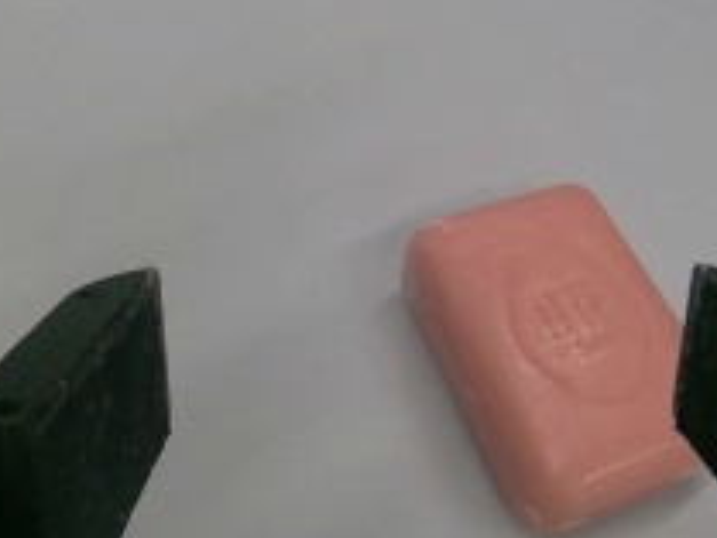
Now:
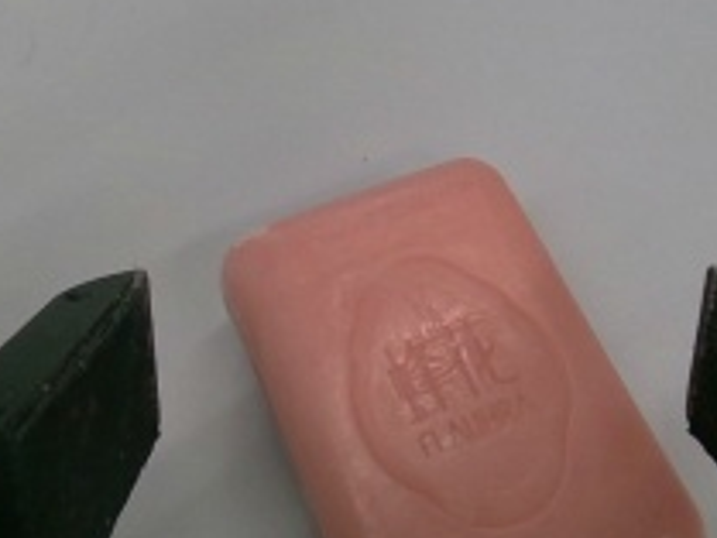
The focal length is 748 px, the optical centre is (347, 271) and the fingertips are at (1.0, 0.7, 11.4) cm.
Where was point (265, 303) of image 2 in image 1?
[448, 264]
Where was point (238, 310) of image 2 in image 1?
[422, 272]
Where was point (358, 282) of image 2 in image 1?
[510, 254]
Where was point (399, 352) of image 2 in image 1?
[540, 298]
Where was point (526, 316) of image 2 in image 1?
[619, 281]
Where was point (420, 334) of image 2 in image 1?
[552, 287]
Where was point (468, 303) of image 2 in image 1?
[581, 270]
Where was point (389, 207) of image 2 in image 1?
[525, 208]
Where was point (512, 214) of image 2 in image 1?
[603, 218]
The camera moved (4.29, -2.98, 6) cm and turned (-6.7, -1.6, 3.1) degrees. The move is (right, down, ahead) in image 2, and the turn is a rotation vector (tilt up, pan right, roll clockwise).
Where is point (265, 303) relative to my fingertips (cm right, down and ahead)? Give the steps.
In image 1: (448, 264)
Lens distortion: small
Without the rotation = (448, 264) rotated by (6.7, 1.6, -3.1) degrees = (467, 170)
Parallax in x = 467 - 265 = 202 px
Pixels from centre = 467 - 347 = 120 px
Depth = (focal length · move right - pixels from centre · move ahead) / parallax = (748 · 4.29 - 120 · 6) / 202 = (3208.92 - 720) / 202 = 2488.92 / 202 = 12.3 cm
Right of the camera = (x - centre x) · depth / focal length = (265 - 347) · 12.3 / 748 = -1.3 cm
Down from the camera = (y - centre y) · depth / focal length = (303 - 271) · 12.3 / 748 = 0.5 cm
From the fingertips = (right, down, depth) - fingertips = (-1.3, 0.5, 12.3) - (1.0, 0.7, 11.4) = (-2.3, -0.2, 0.9) cm
Between the fingers? maybe
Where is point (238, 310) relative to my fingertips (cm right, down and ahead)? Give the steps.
In image 1: (422, 272)
Lens distortion: small
Without the rotation = (422, 272) rotated by (6.7, 1.6, -3.1) degrees = (441, 179)
Parallax in x = 441 - 238 = 203 px
Pixels from centre = 441 - 347 = 94 px
Depth = (focal length · move right - pixels from centre · move ahead) / parallax = (748 · 4.29 - 94 · 6) / 203 = (3208.92 - 564) / 203 = 2644.92 / 203 = 13.0 cm
Right of the camera = (x - centre x) · depth / focal length = (238 - 347) · 13.0 / 748 = -1.9 cm
Down from the camera = (y - centre y) · depth / focal length = (310 - 271) · 13.0 / 748 = 0.7 cm
From the fingertips = (right, down, depth) - fingertips = (-1.9, 0.7, 13.0) - (1.0, 0.7, 11.4) = (-2.9, 0.0, 1.6) cm
Between the fingers? no
